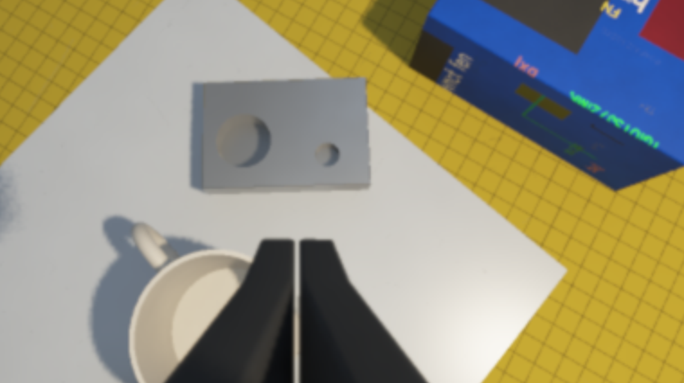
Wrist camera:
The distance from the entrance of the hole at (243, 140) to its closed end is 2 centimetres.
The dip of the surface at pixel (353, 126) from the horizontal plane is 0 deg.
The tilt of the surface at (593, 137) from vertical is 0 deg.
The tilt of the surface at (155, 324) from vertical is 4 deg.
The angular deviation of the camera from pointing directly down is 9 deg.
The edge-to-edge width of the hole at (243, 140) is 4 centimetres.
